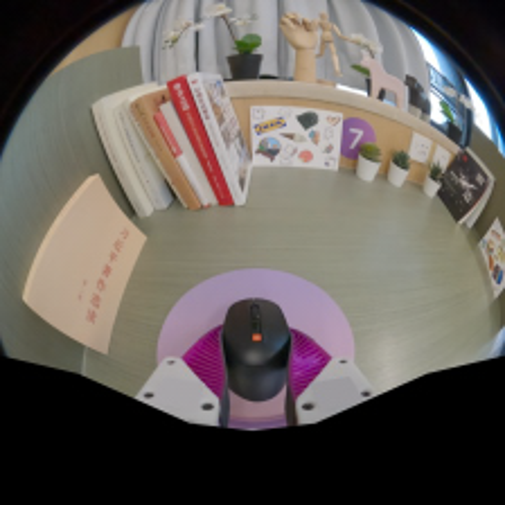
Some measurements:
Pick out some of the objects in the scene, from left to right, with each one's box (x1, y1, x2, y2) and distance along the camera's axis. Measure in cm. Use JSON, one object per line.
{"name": "white book", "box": [92, 86, 153, 216], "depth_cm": 31.7}
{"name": "white book", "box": [113, 104, 174, 210], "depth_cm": 30.6}
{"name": "brown book", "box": [131, 88, 203, 210], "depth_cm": 19.2}
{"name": "purple round mouse pad", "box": [158, 268, 354, 428], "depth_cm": 22.6}
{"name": "white book", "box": [160, 101, 219, 205], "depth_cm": 33.2}
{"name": "red book", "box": [167, 77, 234, 205], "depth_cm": 20.2}
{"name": "white book", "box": [187, 72, 252, 205], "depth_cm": 25.8}
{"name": "sticker sheet", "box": [250, 106, 343, 171], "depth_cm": 38.7}
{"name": "small potted succulent", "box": [356, 142, 381, 180], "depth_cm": 36.5}
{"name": "small potted succulent", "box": [388, 151, 410, 187], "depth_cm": 35.8}

